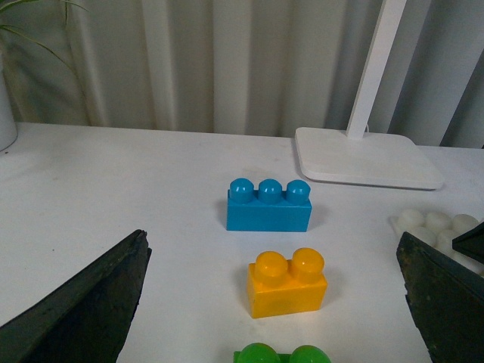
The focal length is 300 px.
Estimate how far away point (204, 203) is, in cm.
39.9
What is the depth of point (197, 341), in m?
0.244
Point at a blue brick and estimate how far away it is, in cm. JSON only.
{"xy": [271, 208], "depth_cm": 33.8}
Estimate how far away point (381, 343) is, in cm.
25.0
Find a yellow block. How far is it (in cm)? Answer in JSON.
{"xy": [283, 286], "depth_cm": 24.7}
